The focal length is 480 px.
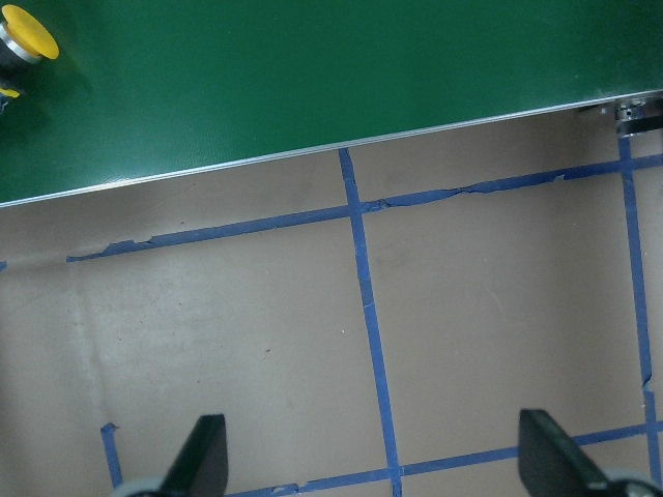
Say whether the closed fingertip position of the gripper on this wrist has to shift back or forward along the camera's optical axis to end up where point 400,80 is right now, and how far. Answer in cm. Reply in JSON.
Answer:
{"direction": "forward", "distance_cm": 17.5}

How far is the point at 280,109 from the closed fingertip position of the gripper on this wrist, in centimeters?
24.0

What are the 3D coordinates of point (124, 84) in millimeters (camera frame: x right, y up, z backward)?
(-145, 114, -335)

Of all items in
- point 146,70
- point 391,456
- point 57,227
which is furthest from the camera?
point 391,456

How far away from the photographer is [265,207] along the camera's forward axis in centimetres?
41.6

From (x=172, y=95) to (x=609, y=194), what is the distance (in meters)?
0.369

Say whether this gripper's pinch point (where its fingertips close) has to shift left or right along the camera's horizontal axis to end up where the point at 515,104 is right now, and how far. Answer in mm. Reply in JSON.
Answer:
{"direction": "right", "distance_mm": 116}

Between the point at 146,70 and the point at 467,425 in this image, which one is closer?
the point at 146,70

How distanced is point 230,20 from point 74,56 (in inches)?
4.41

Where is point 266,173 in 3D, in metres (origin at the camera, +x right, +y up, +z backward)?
(-0.057, 0.064, -0.413)

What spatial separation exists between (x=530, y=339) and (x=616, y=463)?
149 millimetres

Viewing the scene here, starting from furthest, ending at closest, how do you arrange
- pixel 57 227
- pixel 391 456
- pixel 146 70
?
1. pixel 391 456
2. pixel 57 227
3. pixel 146 70

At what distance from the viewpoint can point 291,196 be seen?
1.362 feet

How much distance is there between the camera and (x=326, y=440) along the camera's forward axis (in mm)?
438

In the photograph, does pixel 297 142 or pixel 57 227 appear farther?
pixel 57 227

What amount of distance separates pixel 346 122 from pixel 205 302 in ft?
0.660

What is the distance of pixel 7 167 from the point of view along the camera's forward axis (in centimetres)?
33.7

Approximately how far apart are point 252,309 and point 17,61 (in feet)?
0.816

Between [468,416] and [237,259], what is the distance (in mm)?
252

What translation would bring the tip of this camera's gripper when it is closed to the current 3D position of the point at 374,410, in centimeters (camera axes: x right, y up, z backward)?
(2.5, -8.9, -27.6)

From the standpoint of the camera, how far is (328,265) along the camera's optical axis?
42.2 cm

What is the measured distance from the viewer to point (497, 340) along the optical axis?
17.01 inches

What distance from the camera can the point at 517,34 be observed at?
0.334 meters

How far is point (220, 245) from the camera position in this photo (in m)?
0.418

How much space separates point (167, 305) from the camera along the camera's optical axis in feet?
1.386

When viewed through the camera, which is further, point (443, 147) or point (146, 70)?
point (443, 147)

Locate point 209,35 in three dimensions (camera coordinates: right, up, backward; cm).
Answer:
(-8.6, 14.7, -33.2)
